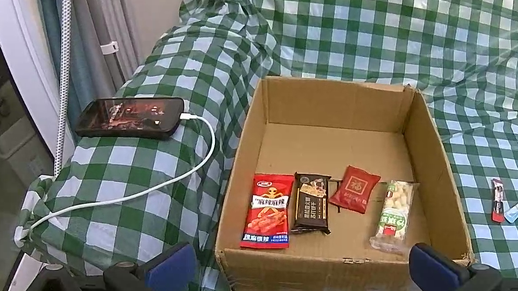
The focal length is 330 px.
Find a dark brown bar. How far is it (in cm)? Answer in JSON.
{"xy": [312, 203], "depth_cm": 46.5}
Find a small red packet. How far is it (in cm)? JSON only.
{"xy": [354, 188], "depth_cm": 49.4}
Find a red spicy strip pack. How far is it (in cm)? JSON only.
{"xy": [268, 210], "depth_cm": 46.1}
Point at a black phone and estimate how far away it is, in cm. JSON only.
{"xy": [131, 111], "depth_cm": 40.8}
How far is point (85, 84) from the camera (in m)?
0.74
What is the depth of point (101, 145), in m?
0.37
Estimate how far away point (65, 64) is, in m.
0.60
